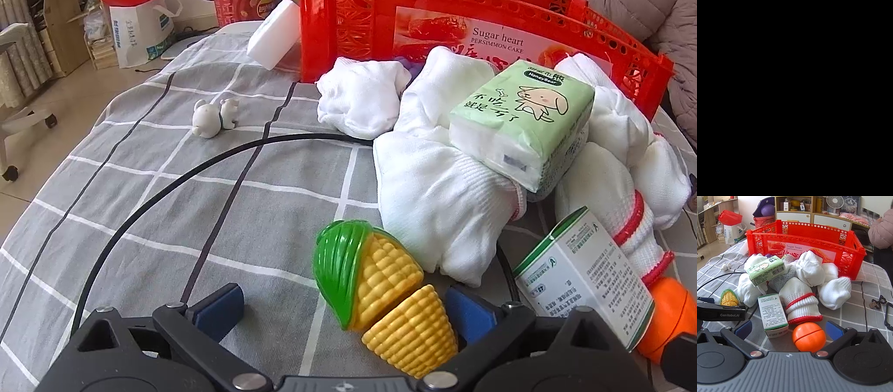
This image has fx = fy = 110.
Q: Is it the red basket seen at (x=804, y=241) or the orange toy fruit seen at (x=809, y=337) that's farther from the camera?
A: The red basket.
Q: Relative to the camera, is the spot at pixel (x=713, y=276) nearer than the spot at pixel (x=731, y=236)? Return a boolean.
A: True
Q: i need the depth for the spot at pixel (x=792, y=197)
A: 37.7 inches.
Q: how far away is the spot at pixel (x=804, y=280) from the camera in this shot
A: 9.3 inches.
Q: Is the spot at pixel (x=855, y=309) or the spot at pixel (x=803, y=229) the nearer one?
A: The spot at pixel (x=855, y=309).
